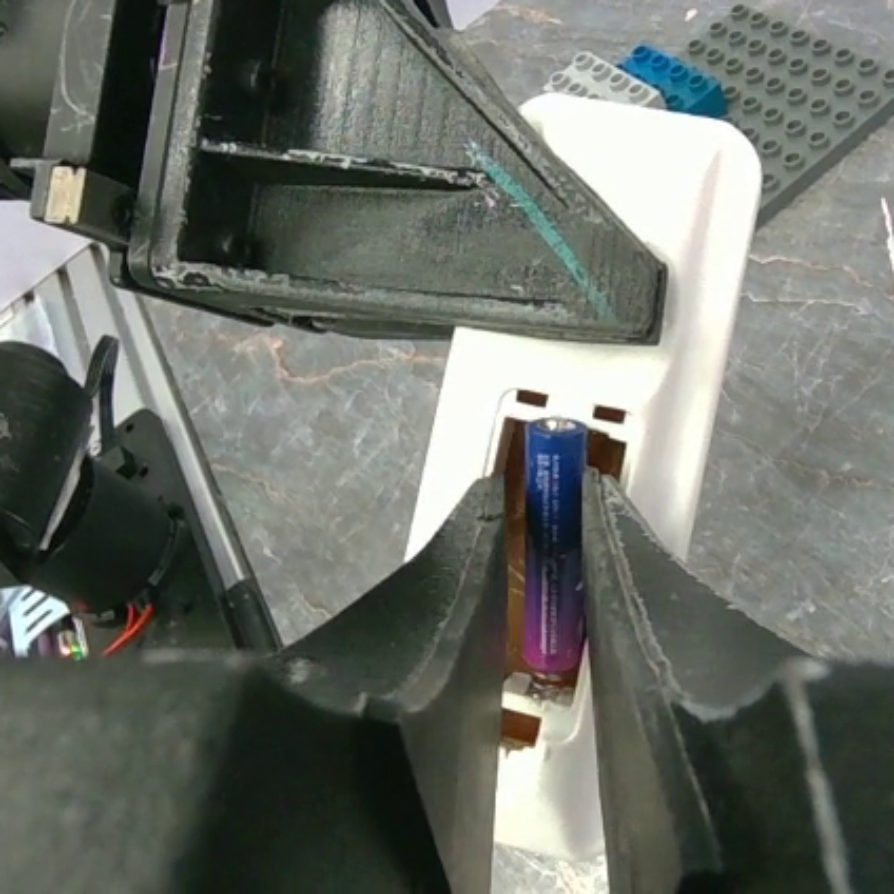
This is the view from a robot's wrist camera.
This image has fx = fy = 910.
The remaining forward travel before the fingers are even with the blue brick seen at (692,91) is 32 centimetres.
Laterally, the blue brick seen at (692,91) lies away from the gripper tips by 7 centimetres right.
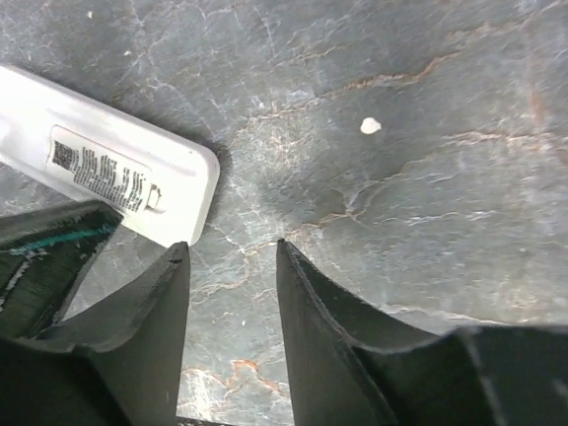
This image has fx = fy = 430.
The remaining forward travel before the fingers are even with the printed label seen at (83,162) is 5 centimetres.
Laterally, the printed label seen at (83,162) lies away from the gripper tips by 7 centimetres left.
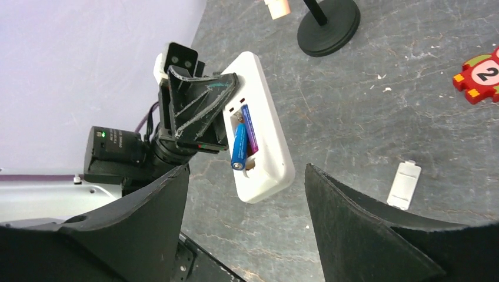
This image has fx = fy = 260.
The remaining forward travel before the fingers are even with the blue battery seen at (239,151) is 3 centimetres.
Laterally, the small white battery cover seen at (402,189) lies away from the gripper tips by 19 centimetres right.
